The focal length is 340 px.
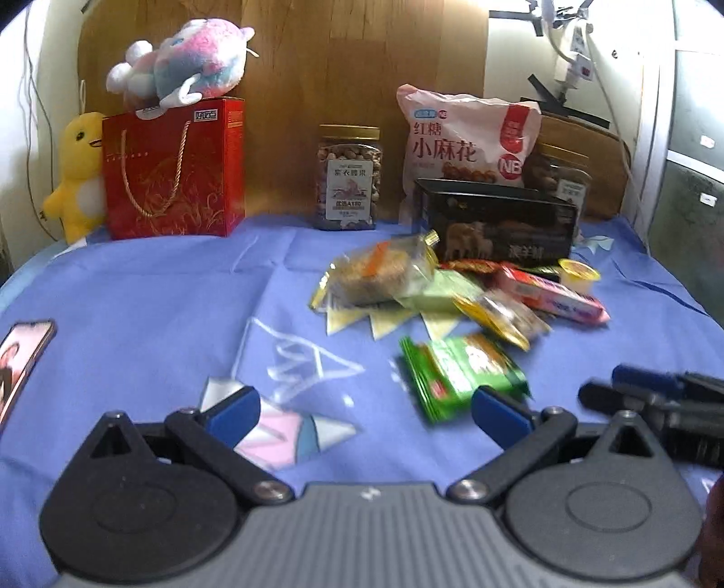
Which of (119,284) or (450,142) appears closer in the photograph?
(119,284)

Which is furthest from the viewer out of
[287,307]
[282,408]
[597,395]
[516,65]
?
[516,65]

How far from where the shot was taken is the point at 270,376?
0.690 feet

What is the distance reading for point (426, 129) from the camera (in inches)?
17.70

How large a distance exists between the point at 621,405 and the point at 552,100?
592mm

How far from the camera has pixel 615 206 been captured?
584 mm

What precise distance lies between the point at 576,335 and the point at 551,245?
0.154m

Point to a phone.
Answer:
(21, 358)

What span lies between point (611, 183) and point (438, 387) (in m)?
0.672

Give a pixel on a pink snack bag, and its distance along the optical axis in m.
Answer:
(466,139), 0.445 m

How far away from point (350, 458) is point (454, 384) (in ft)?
0.254

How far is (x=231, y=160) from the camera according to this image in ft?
1.325

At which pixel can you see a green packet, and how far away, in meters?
[462, 373], 0.204 meters

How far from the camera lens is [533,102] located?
0.442 m

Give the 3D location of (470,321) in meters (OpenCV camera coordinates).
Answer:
(0.087, 0.010, 0.283)

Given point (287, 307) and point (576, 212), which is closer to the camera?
point (287, 307)

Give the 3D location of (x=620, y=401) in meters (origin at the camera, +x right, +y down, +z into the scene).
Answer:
(0.123, 0.045, 0.127)

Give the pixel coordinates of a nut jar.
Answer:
(349, 176)

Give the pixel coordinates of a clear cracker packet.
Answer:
[378, 273]

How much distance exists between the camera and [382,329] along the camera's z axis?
267 millimetres

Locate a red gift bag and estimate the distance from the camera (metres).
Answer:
[172, 167], 0.365 metres

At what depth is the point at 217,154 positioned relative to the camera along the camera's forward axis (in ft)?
1.218

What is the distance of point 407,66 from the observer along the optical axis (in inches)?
17.05
